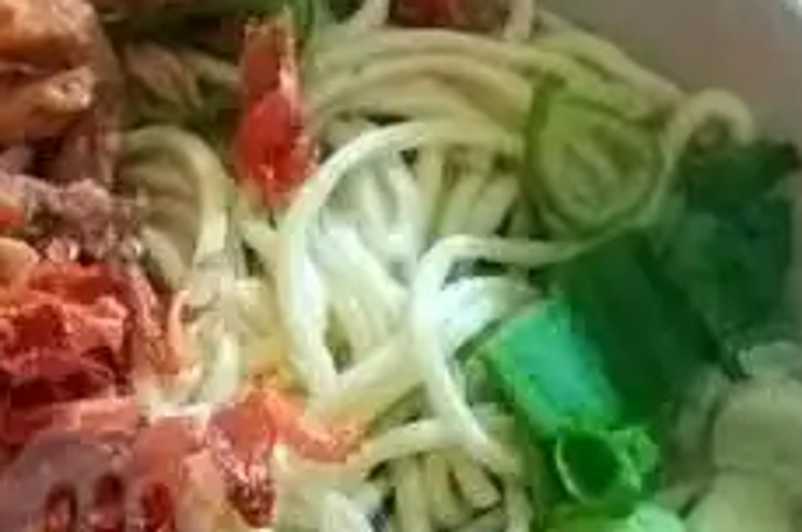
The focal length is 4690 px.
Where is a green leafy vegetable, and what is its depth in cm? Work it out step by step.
Location: (656, 299)
Edge pixels: (523, 418), (796, 169)
Apparent size = √((796 − 523)² + (418 − 169)²) = 369 px
Real size ≈ 3.9 cm
Distance from the camera = focal length × real size / apparent size = 4690 × 3.9 / 369 = 49.6 cm
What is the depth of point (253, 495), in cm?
46.9
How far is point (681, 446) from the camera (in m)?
0.49
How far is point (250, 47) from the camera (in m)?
0.49
